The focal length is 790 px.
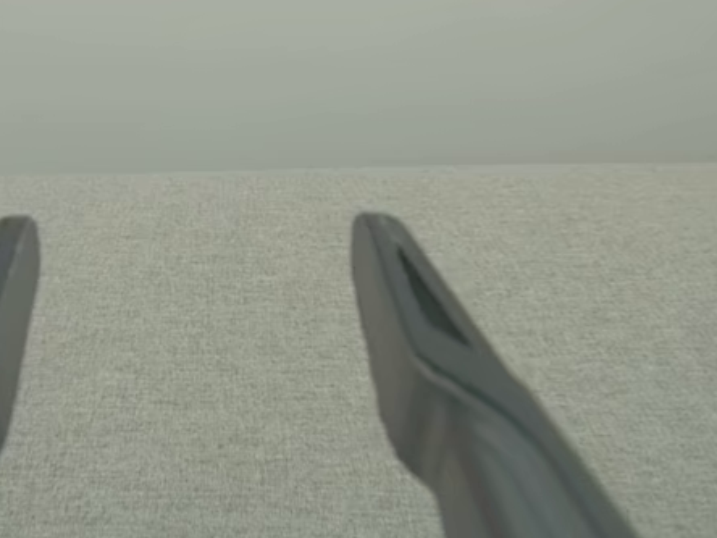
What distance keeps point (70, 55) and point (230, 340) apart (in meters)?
0.43

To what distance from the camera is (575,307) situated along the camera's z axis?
14.73 inches

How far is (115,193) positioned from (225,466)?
21.4 centimetres

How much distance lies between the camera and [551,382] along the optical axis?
1.094ft

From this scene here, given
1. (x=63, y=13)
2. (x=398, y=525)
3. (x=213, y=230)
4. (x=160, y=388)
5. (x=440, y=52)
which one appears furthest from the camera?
(x=440, y=52)

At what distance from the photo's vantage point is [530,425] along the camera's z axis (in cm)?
7.9

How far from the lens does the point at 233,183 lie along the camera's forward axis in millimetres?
460

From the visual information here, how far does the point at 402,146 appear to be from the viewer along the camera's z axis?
739 millimetres

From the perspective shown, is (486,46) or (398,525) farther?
(486,46)

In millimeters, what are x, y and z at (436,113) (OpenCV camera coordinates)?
(67, -139, 728)

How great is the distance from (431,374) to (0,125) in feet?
2.28

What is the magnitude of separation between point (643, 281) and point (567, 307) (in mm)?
43

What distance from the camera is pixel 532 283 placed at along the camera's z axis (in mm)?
386

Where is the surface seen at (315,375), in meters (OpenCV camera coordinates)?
(-0.018, 0.042, 0.322)

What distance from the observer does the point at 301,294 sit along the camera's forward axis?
364 mm

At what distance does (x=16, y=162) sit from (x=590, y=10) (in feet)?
1.72

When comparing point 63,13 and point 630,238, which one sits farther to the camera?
point 63,13

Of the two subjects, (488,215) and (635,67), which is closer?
(488,215)

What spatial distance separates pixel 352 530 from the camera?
0.27m

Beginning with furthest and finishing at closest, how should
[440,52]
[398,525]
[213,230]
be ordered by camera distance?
[440,52] > [213,230] > [398,525]

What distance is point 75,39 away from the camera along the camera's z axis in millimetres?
636

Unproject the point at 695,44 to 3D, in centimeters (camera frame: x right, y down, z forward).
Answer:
(27.5, -19.0, 72.1)

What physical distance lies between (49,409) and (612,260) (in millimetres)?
268
